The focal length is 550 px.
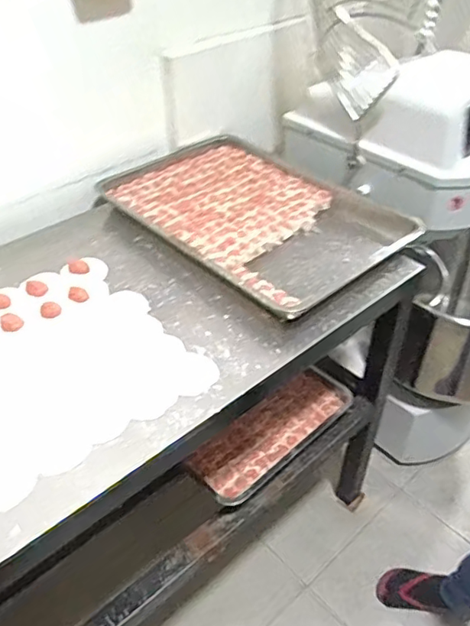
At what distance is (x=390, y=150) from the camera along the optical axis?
1.161 metres

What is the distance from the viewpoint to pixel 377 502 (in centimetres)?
146.3

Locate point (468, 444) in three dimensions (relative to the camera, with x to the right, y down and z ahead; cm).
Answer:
(70.1, 39.4, 160.6)

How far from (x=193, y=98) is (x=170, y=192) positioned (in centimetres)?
35.9

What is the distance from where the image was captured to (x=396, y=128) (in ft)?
3.695

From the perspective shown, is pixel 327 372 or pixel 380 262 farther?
pixel 327 372

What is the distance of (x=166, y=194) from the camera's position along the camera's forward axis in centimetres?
114.3

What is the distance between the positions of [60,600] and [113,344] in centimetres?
43.6

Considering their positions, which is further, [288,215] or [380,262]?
[288,215]

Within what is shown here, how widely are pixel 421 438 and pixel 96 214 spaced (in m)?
1.107

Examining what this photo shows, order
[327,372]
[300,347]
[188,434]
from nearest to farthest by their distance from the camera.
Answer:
1. [188,434]
2. [300,347]
3. [327,372]

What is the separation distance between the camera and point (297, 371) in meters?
1.209

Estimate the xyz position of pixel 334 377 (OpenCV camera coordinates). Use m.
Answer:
(0.224, 0.145, 1.221)

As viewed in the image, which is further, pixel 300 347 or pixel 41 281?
pixel 41 281

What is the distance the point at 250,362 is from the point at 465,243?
2.536 feet

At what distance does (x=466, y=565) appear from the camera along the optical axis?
3.529ft

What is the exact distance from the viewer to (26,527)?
0.629 meters

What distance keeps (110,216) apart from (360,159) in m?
0.561

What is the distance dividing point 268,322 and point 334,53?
615mm

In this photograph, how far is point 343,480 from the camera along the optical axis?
1.465 m

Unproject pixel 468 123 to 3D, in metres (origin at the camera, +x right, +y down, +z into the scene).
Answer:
(0.470, -0.380, 1.100)

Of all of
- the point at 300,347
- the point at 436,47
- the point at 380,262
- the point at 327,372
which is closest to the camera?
the point at 300,347

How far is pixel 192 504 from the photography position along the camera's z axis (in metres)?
1.003
